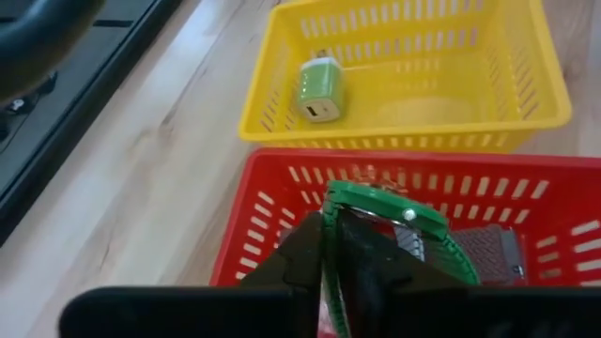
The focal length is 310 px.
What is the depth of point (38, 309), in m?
0.228
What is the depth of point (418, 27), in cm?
20.4
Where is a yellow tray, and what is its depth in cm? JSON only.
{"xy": [455, 85], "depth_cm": 20.6}
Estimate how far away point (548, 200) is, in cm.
12.7
